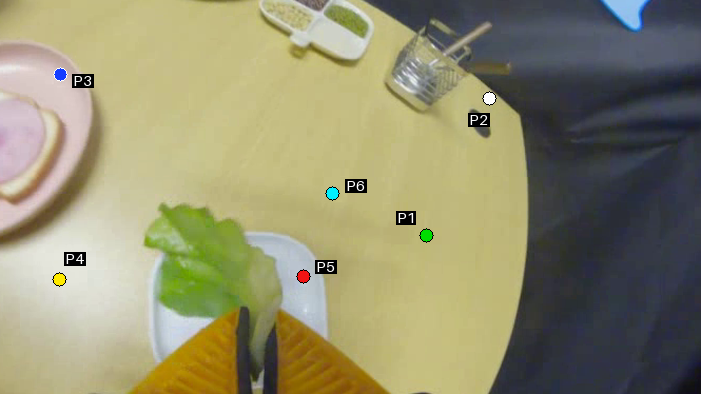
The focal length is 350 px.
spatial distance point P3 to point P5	298 millimetres
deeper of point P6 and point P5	point P6
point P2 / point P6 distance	489 millimetres
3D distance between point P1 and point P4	352 millimetres
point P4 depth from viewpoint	174 millimetres
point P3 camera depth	201 millimetres
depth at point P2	642 millimetres
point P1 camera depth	379 millimetres
